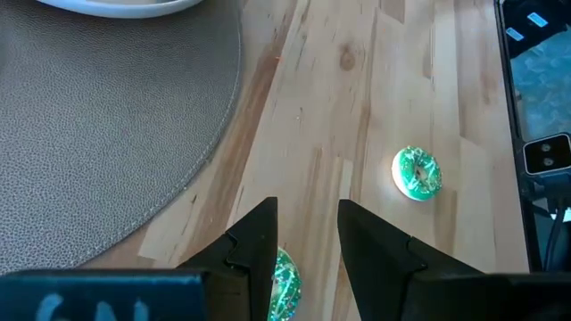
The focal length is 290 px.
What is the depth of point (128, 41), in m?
0.202
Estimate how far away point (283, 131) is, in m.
0.232
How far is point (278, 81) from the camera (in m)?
0.247
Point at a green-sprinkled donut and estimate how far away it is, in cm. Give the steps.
Position in the image: (417, 175)
Edge pixels: (397, 154), (436, 193)
Size in pixels = sqrt((436 - 397)**2 + (193 - 154)**2) = 55 px
Actual size ~ 4.9 cm
Distance from the camera = focal length * actual size / size in pixels = 290 * 4.9 / 55 = 25.8 cm
